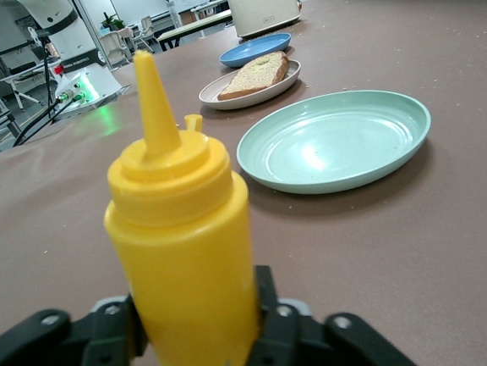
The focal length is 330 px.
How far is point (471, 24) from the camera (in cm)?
57.2
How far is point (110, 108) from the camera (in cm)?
89.3
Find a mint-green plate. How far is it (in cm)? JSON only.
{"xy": [334, 141], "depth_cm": 36.6}
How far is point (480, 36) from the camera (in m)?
0.51
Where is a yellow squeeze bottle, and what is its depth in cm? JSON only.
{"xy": [176, 221], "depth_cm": 9.3}
